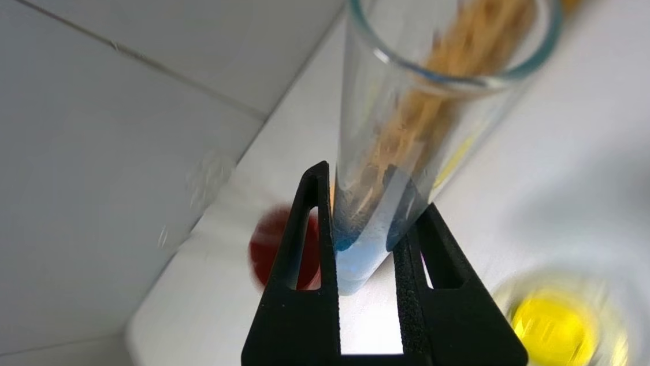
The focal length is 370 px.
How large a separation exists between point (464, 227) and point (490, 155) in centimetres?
6.9

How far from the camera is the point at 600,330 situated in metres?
0.27

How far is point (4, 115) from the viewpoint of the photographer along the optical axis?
310 mm

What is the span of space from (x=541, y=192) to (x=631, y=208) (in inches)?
2.35

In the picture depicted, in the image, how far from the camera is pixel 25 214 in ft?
1.21

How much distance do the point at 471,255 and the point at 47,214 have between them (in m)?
0.42

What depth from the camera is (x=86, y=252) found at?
1.455 ft

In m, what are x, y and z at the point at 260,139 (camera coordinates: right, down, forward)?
(-0.083, -0.057, 0.483)

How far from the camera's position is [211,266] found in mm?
496

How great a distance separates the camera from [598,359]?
0.26m

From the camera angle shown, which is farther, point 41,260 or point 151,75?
point 41,260

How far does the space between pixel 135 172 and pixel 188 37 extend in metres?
0.16

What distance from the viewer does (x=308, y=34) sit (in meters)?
0.44

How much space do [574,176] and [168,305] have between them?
1.690ft

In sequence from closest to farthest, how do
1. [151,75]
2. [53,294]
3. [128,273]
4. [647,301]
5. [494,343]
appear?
[494,343] < [647,301] < [151,75] < [53,294] < [128,273]

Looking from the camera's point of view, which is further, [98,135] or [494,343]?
[98,135]

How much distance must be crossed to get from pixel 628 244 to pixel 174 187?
454 millimetres

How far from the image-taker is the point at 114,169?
15.68 inches

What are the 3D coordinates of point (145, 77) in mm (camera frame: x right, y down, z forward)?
(-173, -102, 361)

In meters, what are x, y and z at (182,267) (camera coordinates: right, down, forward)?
(-0.202, 0.120, 0.527)

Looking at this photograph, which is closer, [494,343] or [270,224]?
[494,343]

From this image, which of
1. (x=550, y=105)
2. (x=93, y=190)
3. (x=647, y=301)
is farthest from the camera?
(x=93, y=190)

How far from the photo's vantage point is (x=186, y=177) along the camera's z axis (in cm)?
46.2
